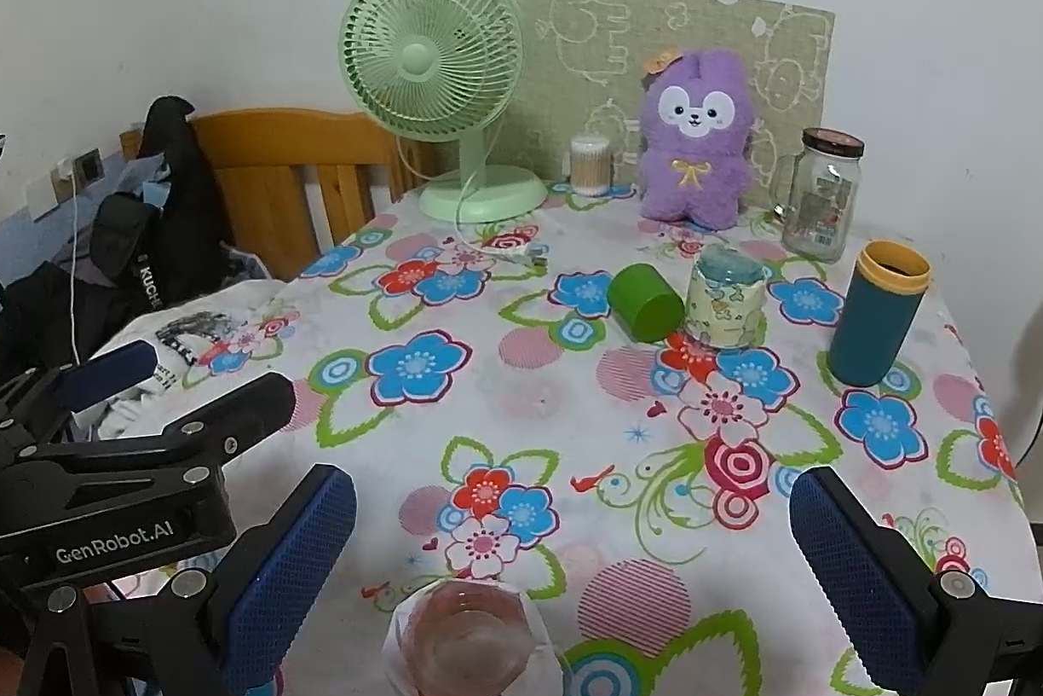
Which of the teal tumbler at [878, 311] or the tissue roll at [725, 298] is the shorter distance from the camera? The teal tumbler
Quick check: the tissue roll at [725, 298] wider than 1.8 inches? Yes
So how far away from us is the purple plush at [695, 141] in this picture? 22.5 inches
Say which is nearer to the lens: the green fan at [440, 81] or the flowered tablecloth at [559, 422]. The flowered tablecloth
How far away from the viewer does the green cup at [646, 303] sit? 16.0 inches
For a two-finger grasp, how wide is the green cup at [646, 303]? 2.6 inches
